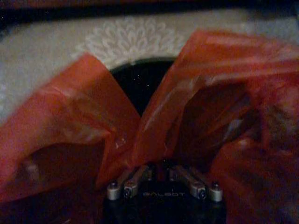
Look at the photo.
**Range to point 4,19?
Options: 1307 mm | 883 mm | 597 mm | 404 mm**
597 mm

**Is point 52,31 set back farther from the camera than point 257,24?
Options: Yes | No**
No

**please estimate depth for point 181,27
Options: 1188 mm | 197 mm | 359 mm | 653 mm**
653 mm

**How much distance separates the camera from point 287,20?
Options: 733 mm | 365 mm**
733 mm

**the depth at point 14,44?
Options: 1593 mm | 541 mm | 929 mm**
541 mm

